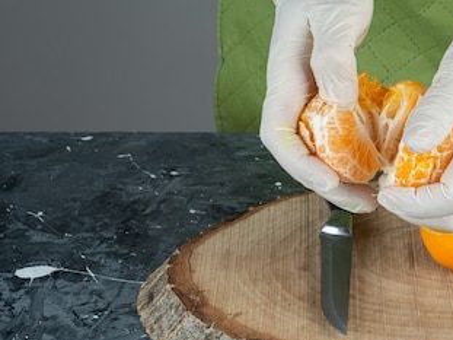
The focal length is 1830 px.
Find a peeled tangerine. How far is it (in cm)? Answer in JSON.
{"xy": [373, 136], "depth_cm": 124.0}
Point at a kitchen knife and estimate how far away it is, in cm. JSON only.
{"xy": [335, 267], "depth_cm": 120.6}
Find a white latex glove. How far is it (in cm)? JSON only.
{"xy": [315, 56], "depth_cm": 119.2}
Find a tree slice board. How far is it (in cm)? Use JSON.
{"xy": [412, 315], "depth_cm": 118.9}
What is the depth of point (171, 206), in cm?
142.0
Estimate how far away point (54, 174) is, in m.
1.48
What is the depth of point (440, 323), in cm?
118.2
